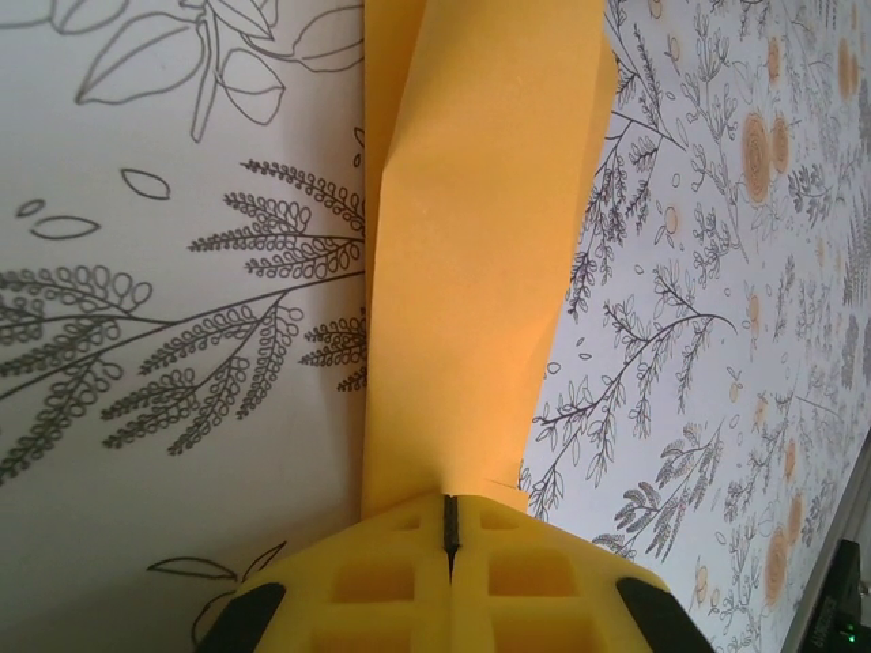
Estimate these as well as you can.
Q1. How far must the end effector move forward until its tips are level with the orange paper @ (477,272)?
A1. 1.3 cm

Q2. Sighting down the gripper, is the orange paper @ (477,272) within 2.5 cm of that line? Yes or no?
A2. No

